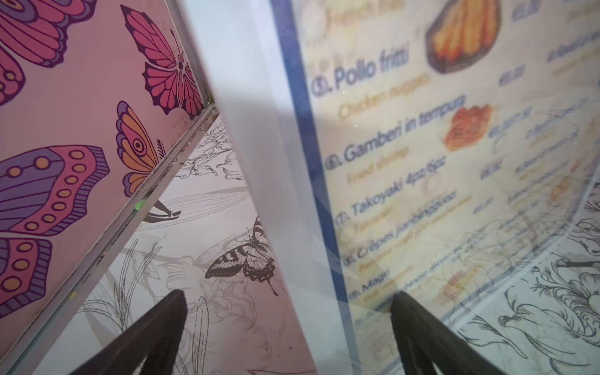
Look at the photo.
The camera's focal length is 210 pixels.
Q1. Move the jaws to point at the menu: how far each way? No need to be exact.
A1. Right: 46 mm, up: 81 mm

